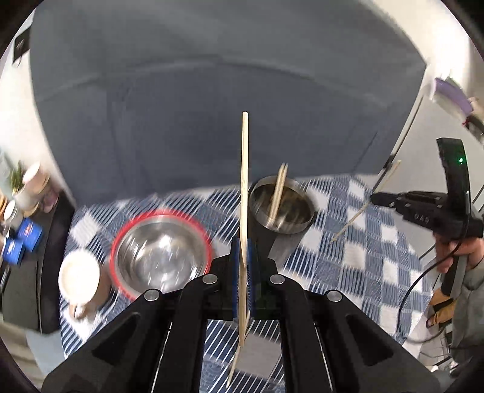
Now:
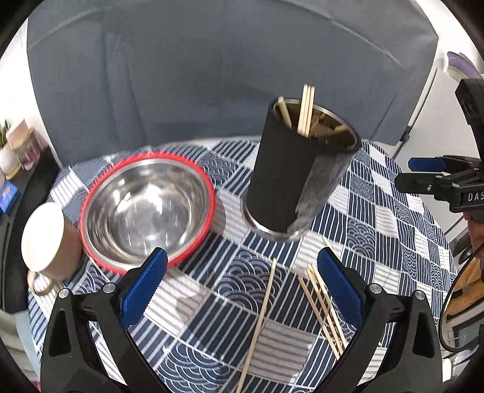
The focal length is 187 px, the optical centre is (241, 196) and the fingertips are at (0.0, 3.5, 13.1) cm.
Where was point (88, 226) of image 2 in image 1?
[116, 268]
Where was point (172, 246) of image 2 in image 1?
[181, 283]
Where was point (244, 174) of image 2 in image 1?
[233, 223]
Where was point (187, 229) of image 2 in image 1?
[192, 272]
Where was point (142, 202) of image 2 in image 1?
[156, 250]
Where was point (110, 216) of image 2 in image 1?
[132, 260]
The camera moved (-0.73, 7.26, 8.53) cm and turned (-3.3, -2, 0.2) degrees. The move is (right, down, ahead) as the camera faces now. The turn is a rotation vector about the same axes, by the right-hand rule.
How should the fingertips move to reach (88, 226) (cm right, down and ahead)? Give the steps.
Match in image 1: (116, 268)
Lens distortion: too large to triangulate
Estimated depth: about 16.8 cm
Right of the camera: about -18.5 cm
Down from the camera: about 3.6 cm
From the fingertips = (right, down, depth) - fingertips = (-18.5, 3.6, 16.8) - (0.0, 3.5, 13.1) = (-18.5, 0.1, 3.7) cm
Is that point where the fingertips would close? no
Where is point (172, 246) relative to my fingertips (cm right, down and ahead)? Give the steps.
Match in image 1: (181, 283)
Lens distortion: too large to triangulate
Estimated depth: about 21.2 cm
Right of the camera: about -8.4 cm
Down from the camera: about 6.1 cm
From the fingertips = (right, down, depth) - fingertips = (-8.4, 6.1, 21.2) - (0.0, 3.5, 13.1) = (-8.4, 2.6, 8.1) cm
Is that point where the fingertips would close? no
